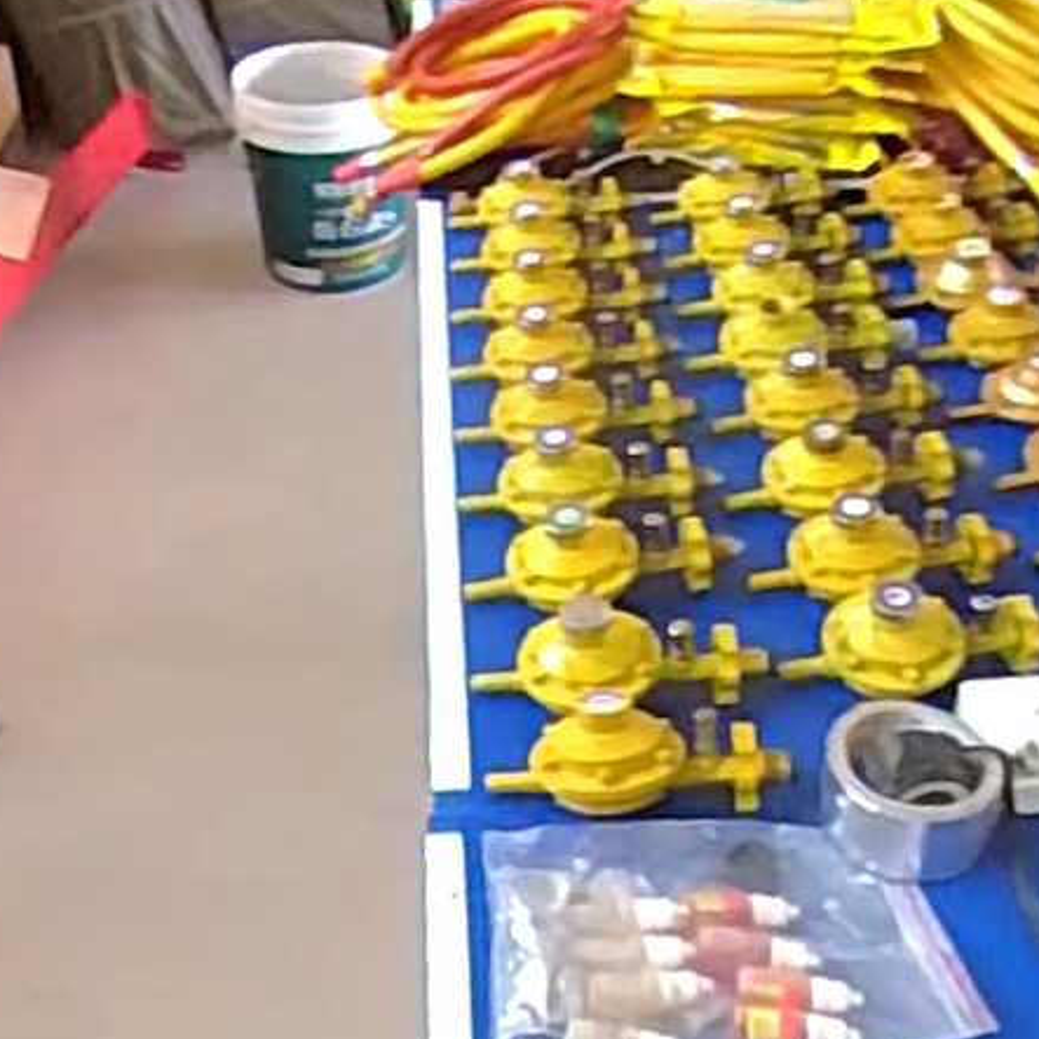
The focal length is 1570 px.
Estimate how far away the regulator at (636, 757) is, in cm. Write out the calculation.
Opposite edges: (483, 778), (791, 768)
Real size ≈ 17.0 cm
Size in pixels = √((791 - 483)² + (778 - 768)²) = 308 px
Depth = focal length · real size / size in pixels = 1570 · 17.0 / 308 = 86.7 cm
